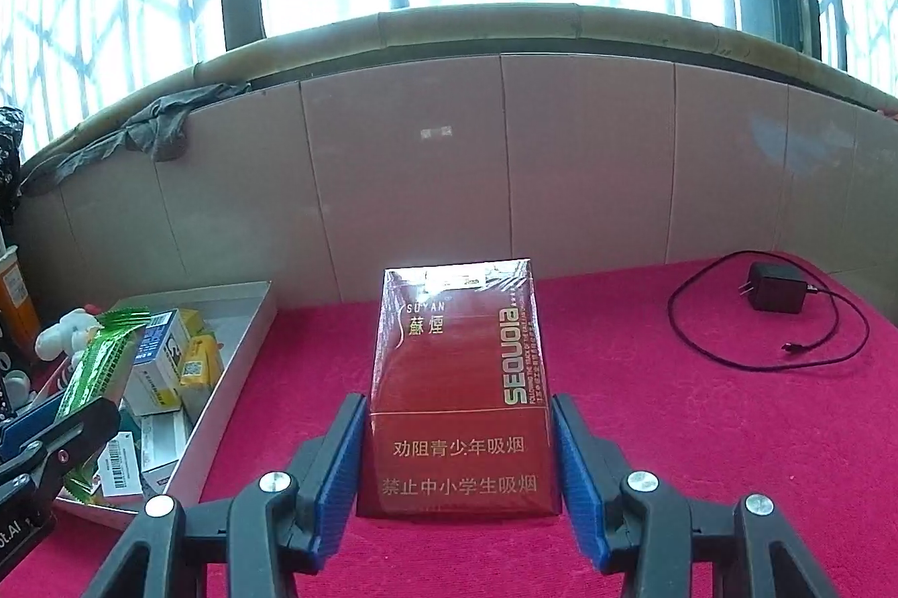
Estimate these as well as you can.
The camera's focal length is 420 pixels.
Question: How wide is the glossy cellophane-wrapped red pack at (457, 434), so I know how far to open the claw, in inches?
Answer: about 1.9 inches

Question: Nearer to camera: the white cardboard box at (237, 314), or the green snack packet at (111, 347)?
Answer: the green snack packet

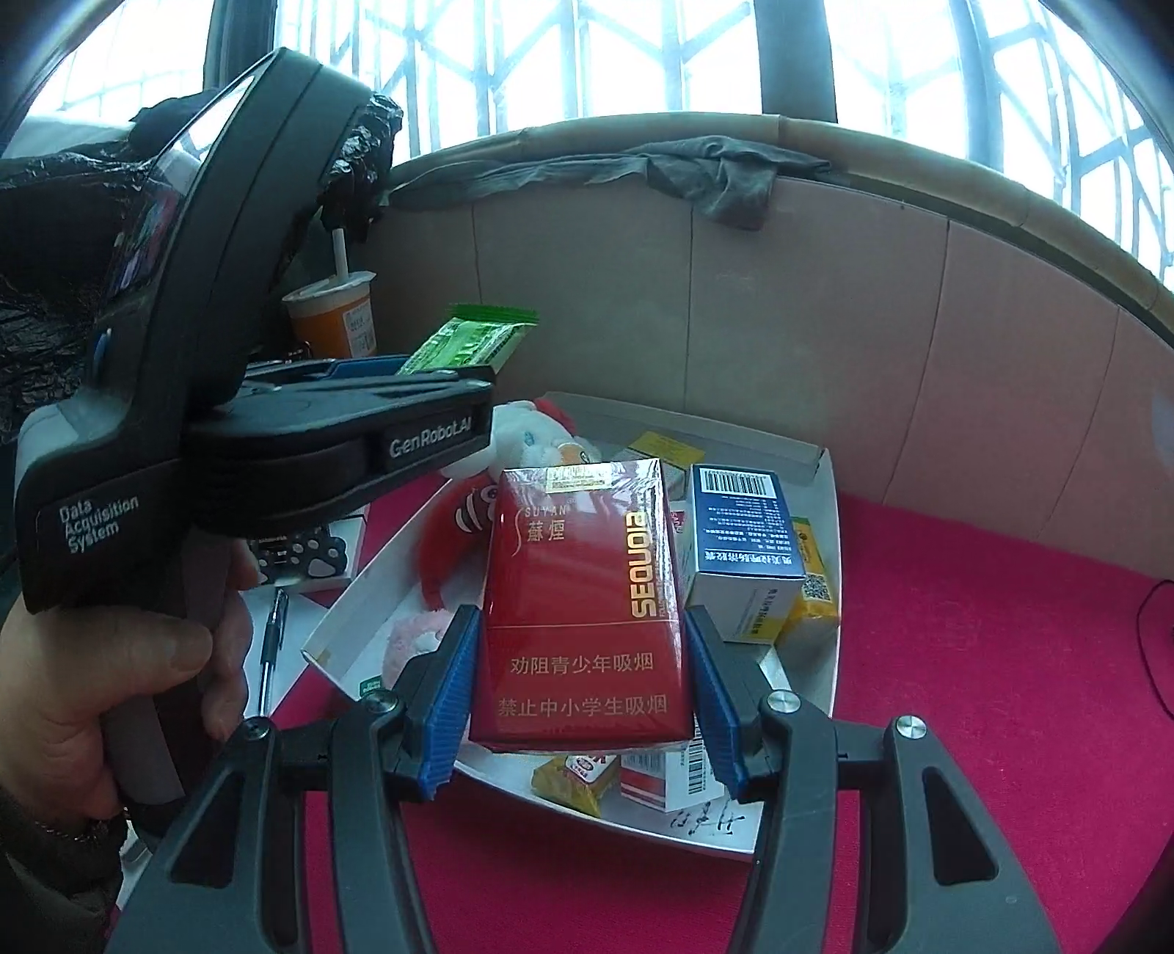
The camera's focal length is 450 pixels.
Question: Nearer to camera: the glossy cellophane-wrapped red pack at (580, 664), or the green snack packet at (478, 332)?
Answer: the glossy cellophane-wrapped red pack

